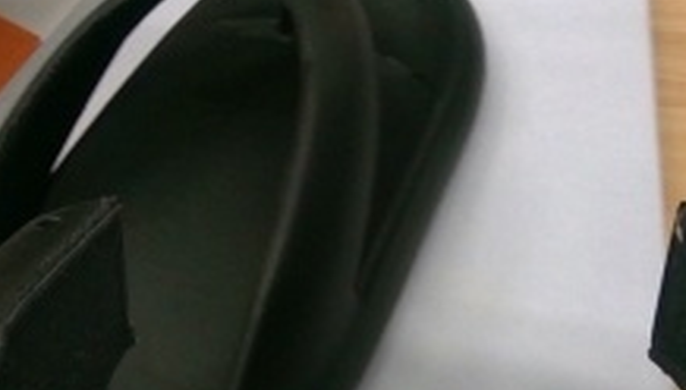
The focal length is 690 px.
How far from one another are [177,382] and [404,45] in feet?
0.435

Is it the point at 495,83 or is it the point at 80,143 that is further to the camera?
the point at 495,83

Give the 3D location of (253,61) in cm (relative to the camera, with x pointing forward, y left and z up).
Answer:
(23.2, 3.1, 4.5)

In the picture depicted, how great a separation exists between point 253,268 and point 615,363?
9.5 cm

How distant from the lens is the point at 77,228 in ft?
0.275

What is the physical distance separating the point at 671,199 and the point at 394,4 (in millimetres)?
114

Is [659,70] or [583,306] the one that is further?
[659,70]

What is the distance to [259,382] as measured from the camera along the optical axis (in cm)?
13.6

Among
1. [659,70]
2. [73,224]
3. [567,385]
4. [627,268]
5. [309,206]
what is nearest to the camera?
[73,224]

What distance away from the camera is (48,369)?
0.235 feet

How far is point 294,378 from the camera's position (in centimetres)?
14.2

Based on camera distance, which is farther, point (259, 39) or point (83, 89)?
point (259, 39)

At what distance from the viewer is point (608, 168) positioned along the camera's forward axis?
217 mm

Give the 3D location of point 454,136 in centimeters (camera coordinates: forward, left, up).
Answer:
(20.2, -3.3, 1.7)

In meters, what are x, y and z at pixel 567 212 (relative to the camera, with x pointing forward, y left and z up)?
(0.206, -0.067, -0.005)

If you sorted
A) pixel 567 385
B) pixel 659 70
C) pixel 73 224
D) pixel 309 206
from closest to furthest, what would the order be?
pixel 73 224 → pixel 309 206 → pixel 567 385 → pixel 659 70

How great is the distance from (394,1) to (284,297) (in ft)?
0.461

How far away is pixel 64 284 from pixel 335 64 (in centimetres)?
10.6

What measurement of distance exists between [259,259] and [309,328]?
3.9 cm

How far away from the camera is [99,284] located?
3.35 inches

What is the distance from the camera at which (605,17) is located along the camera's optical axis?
27.0 centimetres

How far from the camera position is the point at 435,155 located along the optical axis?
19.3 centimetres

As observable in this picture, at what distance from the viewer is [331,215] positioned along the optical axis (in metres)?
0.153
